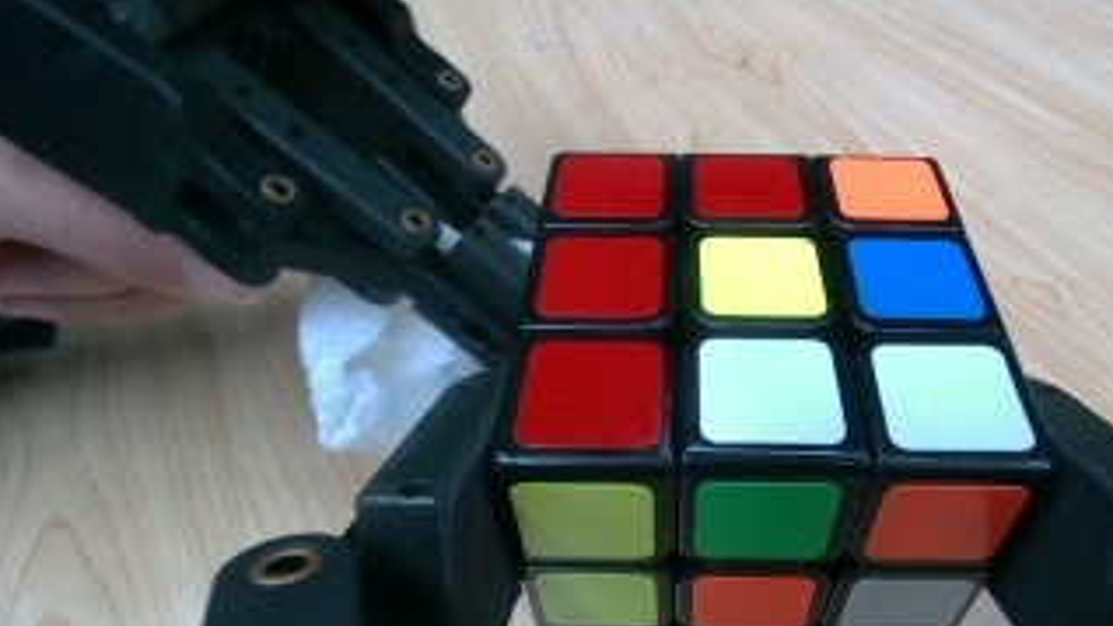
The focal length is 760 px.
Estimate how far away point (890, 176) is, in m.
0.094
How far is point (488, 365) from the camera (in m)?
0.145
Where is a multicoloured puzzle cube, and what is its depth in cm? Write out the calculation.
Pixel: (771, 452)
Opposite edges: (506, 415), (1034, 423)
Apparent size = sqrt((1034 - 506)^2 + (423 - 415)^2) = 528 px
Real size ≈ 4.8 cm
Depth = focal length * real size / apparent size = 760 * 4.8 / 528 = 6.9 cm
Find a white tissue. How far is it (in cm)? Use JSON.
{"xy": [379, 361], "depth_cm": 15.0}
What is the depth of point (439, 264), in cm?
13.8
